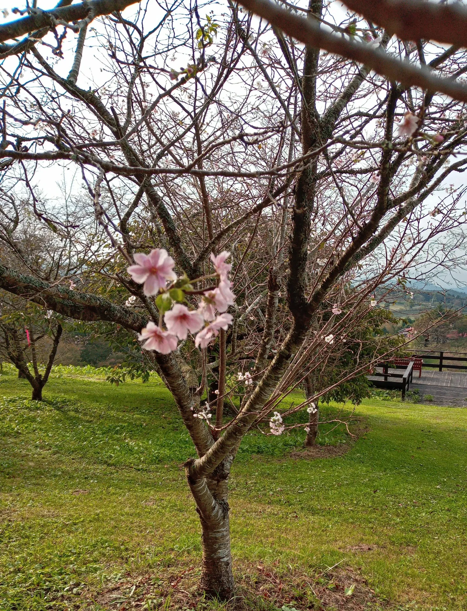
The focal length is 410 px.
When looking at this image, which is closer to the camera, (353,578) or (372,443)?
(353,578)

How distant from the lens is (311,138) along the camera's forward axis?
221cm

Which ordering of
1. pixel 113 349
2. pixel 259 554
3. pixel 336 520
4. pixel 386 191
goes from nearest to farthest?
pixel 386 191 < pixel 259 554 < pixel 336 520 < pixel 113 349

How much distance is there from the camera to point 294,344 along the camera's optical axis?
7.83 ft

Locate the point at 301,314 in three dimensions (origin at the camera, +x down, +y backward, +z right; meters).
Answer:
(0.05, -2.32, 0.39)

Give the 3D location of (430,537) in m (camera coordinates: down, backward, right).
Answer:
(2.67, -4.66, 2.26)

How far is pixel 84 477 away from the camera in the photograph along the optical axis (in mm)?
5969

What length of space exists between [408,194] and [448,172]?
466mm

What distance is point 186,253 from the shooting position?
117 inches

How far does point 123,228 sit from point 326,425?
7.72 meters

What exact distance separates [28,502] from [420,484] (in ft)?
18.1

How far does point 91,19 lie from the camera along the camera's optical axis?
1800mm

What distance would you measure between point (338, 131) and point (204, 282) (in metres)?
1.24

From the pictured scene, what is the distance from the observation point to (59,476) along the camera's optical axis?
5934 millimetres

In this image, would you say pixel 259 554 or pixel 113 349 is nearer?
pixel 259 554

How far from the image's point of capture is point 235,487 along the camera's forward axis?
19.3 ft

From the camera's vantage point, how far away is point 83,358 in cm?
1716

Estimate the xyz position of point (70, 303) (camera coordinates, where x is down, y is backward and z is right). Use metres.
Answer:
(-0.01, -2.53, -1.02)

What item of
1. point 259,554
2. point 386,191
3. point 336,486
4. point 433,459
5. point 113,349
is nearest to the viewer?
point 386,191

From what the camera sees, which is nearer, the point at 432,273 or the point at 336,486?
the point at 432,273

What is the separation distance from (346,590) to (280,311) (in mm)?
2639

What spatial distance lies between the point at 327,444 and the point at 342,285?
559 cm

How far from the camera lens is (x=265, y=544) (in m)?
4.19
